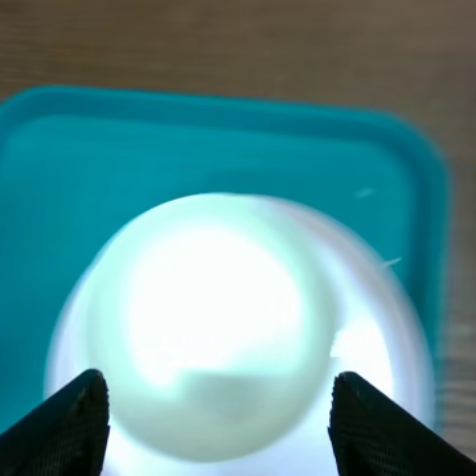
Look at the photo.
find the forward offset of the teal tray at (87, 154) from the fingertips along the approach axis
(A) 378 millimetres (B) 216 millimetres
(B) 216 millimetres
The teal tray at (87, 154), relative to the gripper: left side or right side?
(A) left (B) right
(A) left
